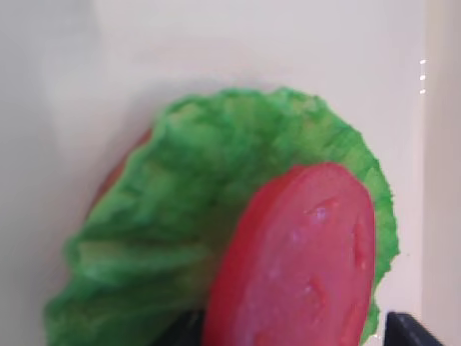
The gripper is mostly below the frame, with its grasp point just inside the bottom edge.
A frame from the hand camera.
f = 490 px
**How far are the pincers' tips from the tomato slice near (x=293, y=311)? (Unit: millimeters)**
About 6 millimeters straight-line.

